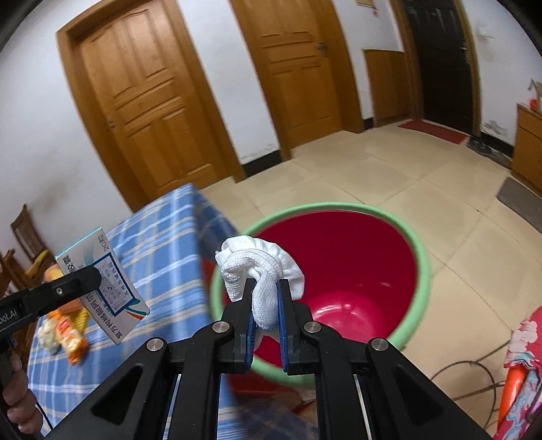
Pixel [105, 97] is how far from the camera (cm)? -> Roughly 113.1 cm from the viewpoint.
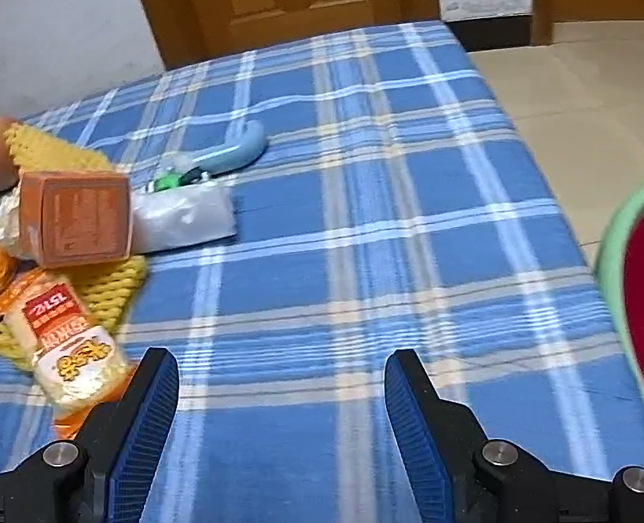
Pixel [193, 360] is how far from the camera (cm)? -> Roughly 20.7 cm from the viewpoint.
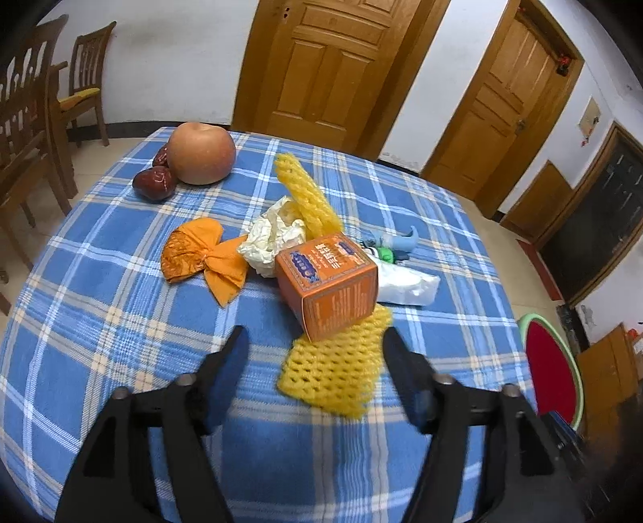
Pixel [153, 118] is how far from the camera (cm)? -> Roughly 112.1 cm from the viewpoint.
